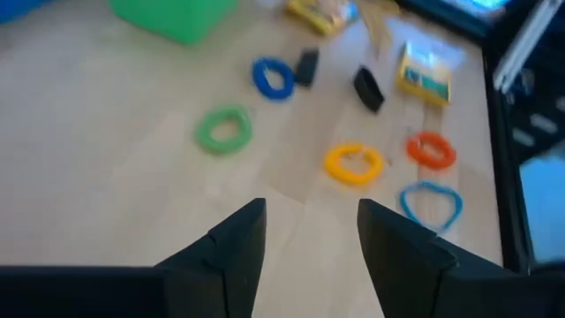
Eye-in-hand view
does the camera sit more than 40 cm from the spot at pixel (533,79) Yes
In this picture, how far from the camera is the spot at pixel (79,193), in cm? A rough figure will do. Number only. 20
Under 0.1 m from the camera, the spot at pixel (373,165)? No
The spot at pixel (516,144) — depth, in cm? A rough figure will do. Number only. 58
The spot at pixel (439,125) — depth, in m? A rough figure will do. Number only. 0.34
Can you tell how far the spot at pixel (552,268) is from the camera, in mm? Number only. 226
